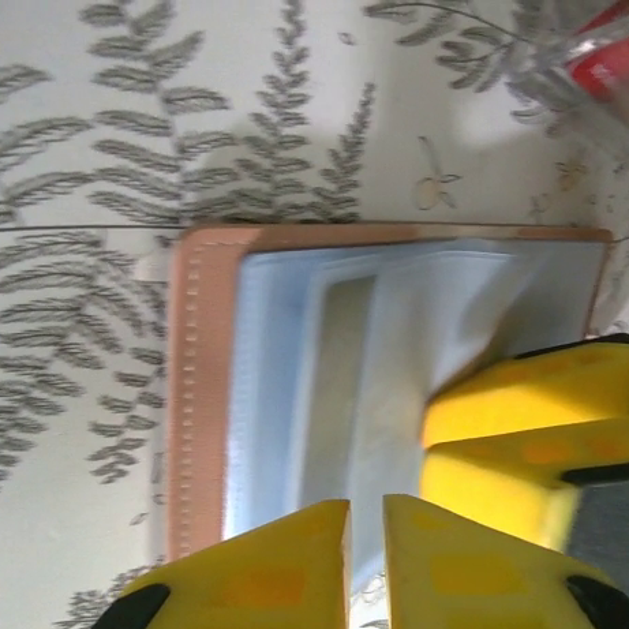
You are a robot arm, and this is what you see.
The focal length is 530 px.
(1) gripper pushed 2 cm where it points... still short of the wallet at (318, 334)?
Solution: yes
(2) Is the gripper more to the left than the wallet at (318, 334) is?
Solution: no
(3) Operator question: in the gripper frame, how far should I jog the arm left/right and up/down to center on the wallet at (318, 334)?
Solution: left 1.0 cm, up 2.1 cm
